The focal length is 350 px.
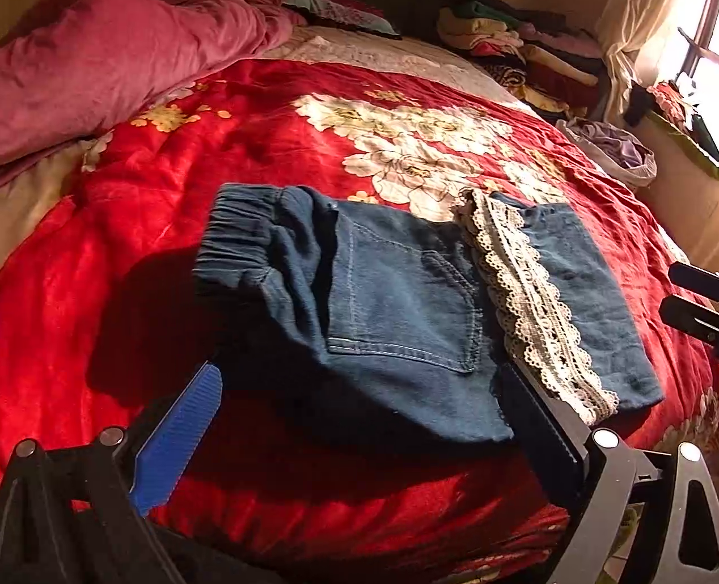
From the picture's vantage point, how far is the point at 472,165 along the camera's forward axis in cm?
38.4

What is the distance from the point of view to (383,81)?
61.1 centimetres

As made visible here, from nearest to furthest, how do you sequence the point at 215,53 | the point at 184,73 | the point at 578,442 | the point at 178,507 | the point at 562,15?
the point at 578,442
the point at 178,507
the point at 184,73
the point at 215,53
the point at 562,15

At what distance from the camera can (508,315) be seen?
8.74 inches

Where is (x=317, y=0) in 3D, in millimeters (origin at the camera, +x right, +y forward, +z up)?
(-194, 1208, 1358)

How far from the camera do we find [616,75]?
127.1cm

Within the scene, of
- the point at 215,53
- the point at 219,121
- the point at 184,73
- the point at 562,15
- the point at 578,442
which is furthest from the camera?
the point at 562,15

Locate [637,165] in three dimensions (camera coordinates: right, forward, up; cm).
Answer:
(130.9, 117.2, 56.8)

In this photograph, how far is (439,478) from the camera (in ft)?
0.555

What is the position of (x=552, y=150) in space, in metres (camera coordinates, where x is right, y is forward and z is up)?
(0.390, 0.585, 0.279)

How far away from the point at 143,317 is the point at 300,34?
1301 millimetres

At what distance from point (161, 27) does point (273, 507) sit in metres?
0.547

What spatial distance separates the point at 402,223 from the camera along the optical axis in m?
0.264

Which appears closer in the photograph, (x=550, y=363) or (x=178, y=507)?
(x=178, y=507)

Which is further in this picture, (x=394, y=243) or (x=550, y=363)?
(x=394, y=243)

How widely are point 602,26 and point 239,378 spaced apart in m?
2.446

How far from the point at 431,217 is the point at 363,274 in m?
0.128

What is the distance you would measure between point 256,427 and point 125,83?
42.3 centimetres

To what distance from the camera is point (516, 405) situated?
0.308 ft

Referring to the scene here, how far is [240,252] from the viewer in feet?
0.525

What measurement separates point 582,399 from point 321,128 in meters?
0.358

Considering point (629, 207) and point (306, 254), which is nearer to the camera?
point (306, 254)

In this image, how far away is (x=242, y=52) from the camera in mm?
592
